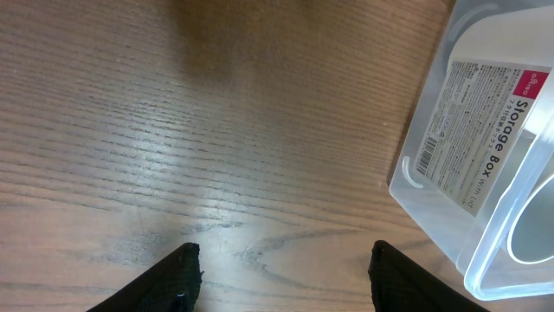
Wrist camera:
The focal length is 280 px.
How far must I push the gripper forward so the fingertips line up with the container at (472, 183) (millimetres)? -> 52
can u tell if the container at (472, 183) is left or right of gripper -> right
